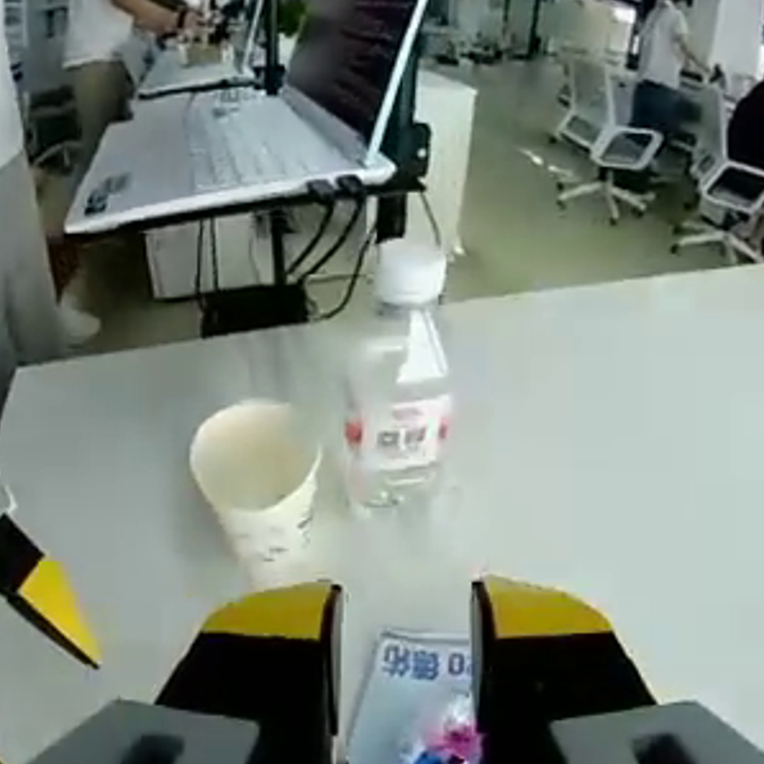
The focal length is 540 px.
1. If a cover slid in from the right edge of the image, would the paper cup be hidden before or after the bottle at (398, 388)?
After
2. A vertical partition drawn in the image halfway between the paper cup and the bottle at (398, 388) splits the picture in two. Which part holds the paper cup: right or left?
Left
